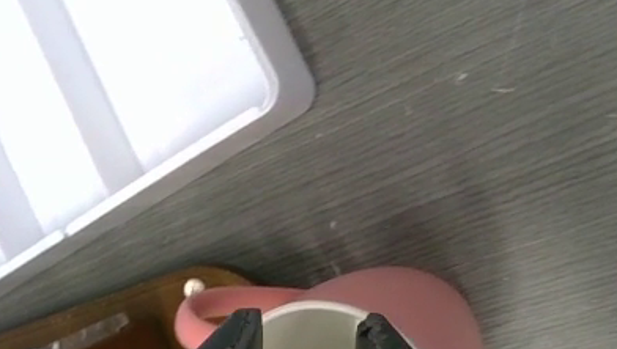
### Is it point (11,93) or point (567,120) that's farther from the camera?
Point (11,93)

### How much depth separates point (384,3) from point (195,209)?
1.9 inches

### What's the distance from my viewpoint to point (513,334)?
11.2 inches

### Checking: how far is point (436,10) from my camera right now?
11.4 inches

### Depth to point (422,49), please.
11.5 inches

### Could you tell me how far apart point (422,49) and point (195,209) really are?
5.4 inches

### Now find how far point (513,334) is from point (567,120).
3.6 inches

